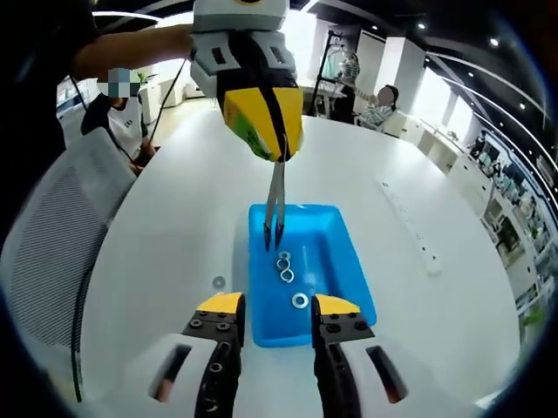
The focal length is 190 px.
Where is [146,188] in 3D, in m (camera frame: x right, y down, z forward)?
(-0.266, -0.049, 0.297)

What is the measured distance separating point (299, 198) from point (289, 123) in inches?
9.41

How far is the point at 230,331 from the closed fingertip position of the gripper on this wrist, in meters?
0.064

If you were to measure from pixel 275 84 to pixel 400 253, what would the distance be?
31.9 centimetres

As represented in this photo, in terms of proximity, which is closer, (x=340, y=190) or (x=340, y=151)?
(x=340, y=190)

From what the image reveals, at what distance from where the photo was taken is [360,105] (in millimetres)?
3141

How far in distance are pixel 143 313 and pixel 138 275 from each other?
5.6 centimetres

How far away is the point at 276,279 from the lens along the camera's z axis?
21.8cm

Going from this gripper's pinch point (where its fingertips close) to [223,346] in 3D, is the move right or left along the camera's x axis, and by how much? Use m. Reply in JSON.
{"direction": "left", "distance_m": 0.027}

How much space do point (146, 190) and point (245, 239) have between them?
0.233 metres

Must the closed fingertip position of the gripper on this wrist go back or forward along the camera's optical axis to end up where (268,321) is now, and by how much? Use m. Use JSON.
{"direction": "forward", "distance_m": 0.054}

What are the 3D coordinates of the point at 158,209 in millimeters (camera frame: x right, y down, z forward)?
(-209, -6, 267)

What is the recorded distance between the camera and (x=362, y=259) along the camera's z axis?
258 mm

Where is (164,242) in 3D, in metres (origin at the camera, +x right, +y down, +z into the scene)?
(-0.168, 0.043, 0.228)

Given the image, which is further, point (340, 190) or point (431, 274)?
point (340, 190)

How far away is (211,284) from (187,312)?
0.047 m

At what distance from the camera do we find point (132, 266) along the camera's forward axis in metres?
0.189

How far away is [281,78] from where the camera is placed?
99 mm

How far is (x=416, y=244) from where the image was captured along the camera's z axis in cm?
29.2

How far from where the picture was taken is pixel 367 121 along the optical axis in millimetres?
1656

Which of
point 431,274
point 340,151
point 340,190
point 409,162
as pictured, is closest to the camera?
point 431,274

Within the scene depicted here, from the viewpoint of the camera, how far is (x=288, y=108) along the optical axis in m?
0.097

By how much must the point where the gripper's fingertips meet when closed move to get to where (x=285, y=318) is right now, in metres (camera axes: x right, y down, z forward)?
(0.002, 0.057, 0.059)

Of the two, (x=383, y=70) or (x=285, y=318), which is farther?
(x=383, y=70)

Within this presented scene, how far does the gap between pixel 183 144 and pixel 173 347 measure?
506 mm

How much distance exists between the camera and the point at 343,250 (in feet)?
0.729

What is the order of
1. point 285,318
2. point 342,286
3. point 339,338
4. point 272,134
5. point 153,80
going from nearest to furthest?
point 339,338, point 272,134, point 285,318, point 342,286, point 153,80
